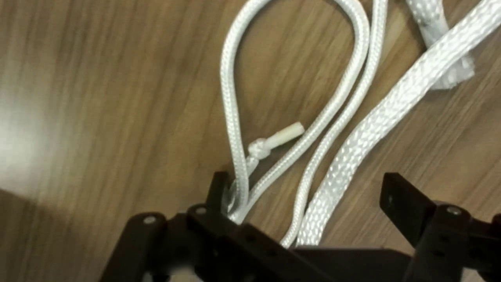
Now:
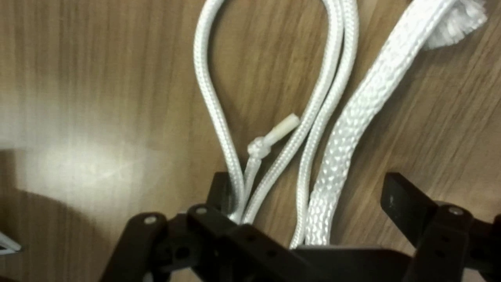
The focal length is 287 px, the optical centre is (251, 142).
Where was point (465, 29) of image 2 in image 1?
[458, 79]
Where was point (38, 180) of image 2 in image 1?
[4, 171]
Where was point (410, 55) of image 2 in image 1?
[421, 93]
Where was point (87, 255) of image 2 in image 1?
[54, 258]
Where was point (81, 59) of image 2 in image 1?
[92, 38]
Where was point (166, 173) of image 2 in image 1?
[169, 173]
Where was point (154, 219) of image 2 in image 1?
on the gripper
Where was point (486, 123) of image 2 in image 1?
[448, 152]
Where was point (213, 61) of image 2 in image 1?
[243, 66]
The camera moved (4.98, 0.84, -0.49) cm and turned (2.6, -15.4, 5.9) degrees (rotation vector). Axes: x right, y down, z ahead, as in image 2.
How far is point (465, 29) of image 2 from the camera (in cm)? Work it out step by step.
Same point in image 1: (458, 79)
Lens distortion: small
Without the rotation = (458, 79) rotated by (-2.6, 15.4, -5.9) degrees = (593, 45)
Disparity in x = 593 - 465 = 128 px
Pixels from centre = 593 - 251 = 342 px
Depth = (focal length * move right - pixels from centre * move ahead) / disparity = (287 * 4.98 - 342 * (-0.49)) / 128 = (1429.26 - (-167.58)) / 128 = 1596.84 / 128 = 12.5 cm
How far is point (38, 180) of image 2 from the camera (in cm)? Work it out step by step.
Same point in image 1: (4, 171)
Lens distortion: small
Without the rotation = (4, 171) rotated by (-2.6, 15.4, -5.9) degrees = (118, 196)
Disparity in x = 118 - 38 = 80 px
Pixels from centre = 118 - 251 = -133 px
Depth = (focal length * move right - pixels from centre * move ahead) / disparity = (287 * 4.98 - (-133) * (-0.49)) / 80 = (1429.26 - 65.17) / 80 = 1364.09 / 80 = 17.1 cm
